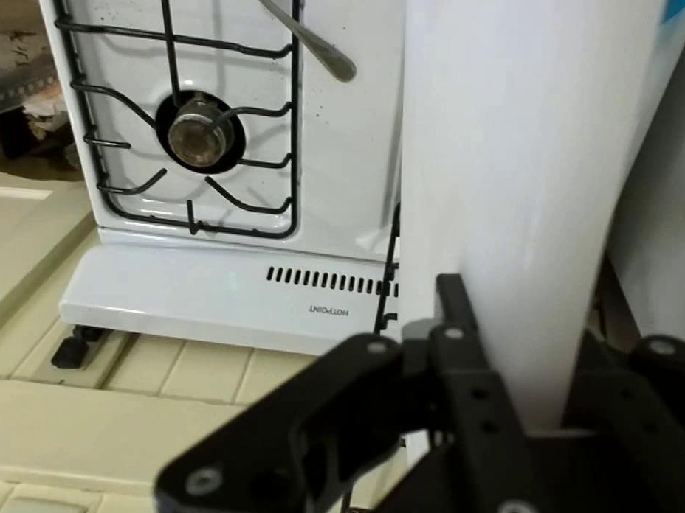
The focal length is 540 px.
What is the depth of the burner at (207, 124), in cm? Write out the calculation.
Physical span ≈ 8.6 cm
Edges: (173, 159), (227, 105)
Span in pixels = √((227 - 173)² + (159 - 105)²) = 76 px
Distance = focal length · physical span / span in pixels = 540 · 8.6 / 76 = 61.1 cm
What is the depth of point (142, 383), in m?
0.602
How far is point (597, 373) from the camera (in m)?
0.104
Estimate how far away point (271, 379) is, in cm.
61.8
